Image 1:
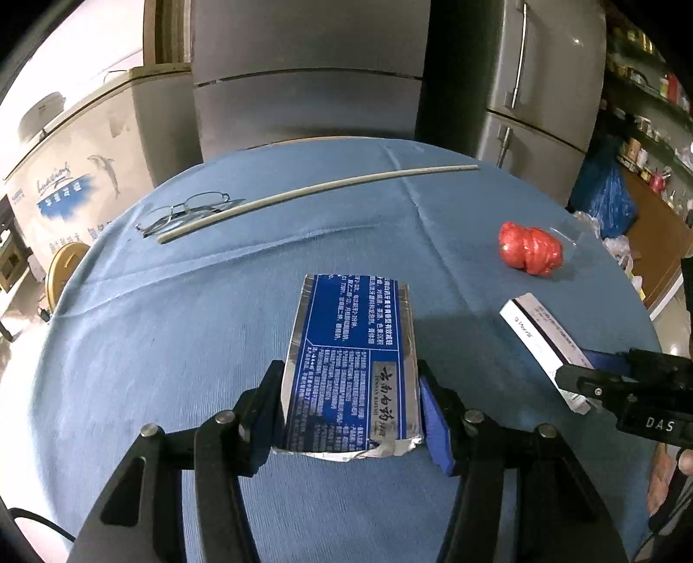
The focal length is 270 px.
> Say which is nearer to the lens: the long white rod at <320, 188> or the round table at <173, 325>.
round table
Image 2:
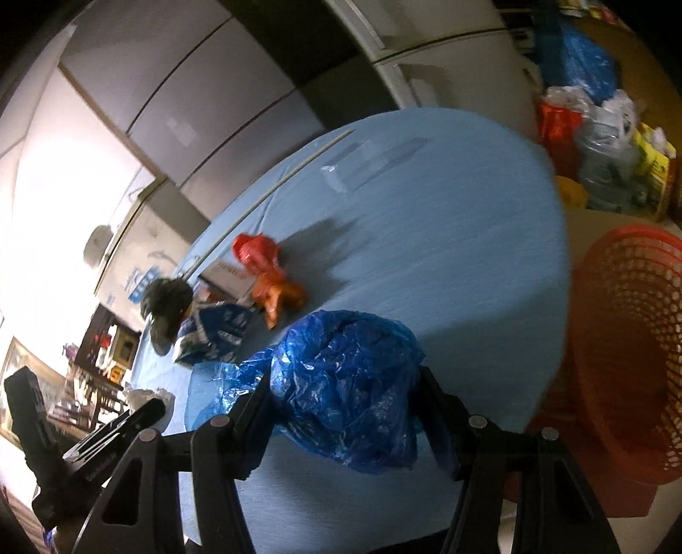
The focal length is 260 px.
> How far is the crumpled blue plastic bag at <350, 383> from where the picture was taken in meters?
0.082
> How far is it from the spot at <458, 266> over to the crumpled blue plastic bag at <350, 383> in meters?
0.131
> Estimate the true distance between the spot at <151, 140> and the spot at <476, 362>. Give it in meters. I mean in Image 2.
1.072
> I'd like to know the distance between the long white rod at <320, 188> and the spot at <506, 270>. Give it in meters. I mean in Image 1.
0.247
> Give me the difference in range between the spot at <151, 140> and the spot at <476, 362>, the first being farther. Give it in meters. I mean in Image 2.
0.471
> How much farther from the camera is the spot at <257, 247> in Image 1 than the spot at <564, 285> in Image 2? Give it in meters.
0.125
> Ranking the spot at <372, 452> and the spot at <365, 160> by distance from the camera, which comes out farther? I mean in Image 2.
spot at <365, 160>
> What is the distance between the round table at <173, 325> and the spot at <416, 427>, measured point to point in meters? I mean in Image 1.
0.191
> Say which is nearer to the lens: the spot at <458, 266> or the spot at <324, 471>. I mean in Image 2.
spot at <324, 471>
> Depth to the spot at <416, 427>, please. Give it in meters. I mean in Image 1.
0.089
